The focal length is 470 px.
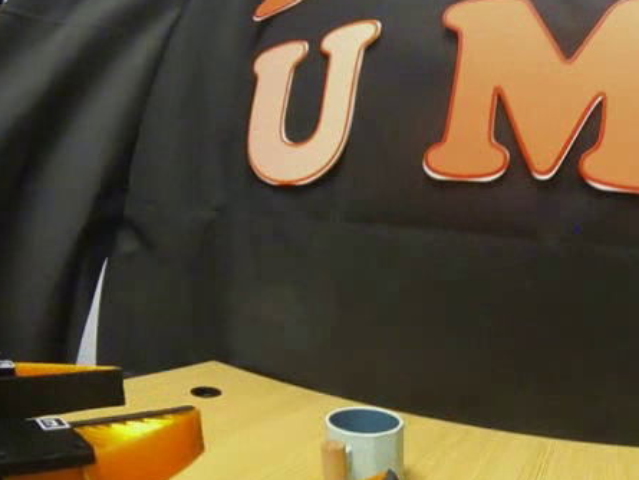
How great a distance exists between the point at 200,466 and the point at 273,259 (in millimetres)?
415

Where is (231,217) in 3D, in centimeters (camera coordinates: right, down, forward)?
(-17.1, -4.9, 86.8)

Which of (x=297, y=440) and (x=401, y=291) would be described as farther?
(x=401, y=291)

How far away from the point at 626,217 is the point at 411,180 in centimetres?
29.1

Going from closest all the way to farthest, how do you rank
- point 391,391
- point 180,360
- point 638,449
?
1. point 638,449
2. point 391,391
3. point 180,360

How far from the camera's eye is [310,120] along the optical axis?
0.746 m

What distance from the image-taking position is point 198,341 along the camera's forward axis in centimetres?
90.8

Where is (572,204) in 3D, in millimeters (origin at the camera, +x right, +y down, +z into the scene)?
(290, -52, 477)

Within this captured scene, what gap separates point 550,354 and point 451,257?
192mm

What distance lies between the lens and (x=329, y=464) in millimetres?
358

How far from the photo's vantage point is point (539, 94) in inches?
19.53

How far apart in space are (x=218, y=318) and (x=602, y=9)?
866 millimetres

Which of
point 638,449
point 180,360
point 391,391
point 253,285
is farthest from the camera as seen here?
point 180,360

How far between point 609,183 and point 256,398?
0.613 m

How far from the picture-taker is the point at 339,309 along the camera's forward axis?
0.703 meters

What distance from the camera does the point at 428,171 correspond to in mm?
599

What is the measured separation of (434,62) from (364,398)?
1.890ft

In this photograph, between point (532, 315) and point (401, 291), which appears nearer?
point (532, 315)

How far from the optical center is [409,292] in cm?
62.4

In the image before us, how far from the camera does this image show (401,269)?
0.632 metres

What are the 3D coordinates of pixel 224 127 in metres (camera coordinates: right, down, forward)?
(-0.212, -0.254, 0.911)

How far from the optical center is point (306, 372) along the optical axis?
754 millimetres

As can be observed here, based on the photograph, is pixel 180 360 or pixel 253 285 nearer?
pixel 253 285
